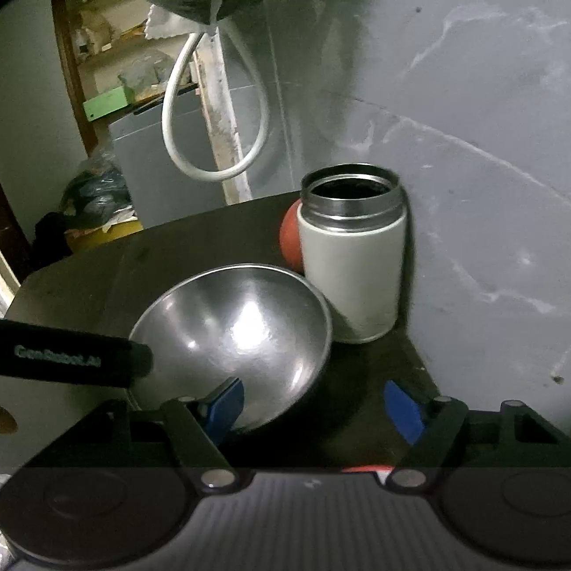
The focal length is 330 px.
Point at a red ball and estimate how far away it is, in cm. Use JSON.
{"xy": [291, 251], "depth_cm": 25.9}
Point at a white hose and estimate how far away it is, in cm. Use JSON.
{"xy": [196, 173], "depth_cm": 48.7}
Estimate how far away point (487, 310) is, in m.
0.130
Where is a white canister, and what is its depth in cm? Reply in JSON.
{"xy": [352, 215], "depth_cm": 16.2}
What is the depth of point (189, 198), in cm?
98.6
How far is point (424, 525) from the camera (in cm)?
4.1
